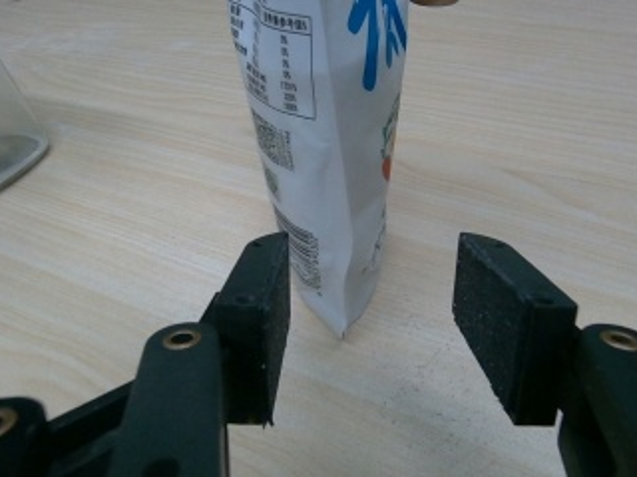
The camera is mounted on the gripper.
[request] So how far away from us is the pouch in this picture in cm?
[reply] In camera coordinates, the pouch has a depth of 12.0 centimetres.
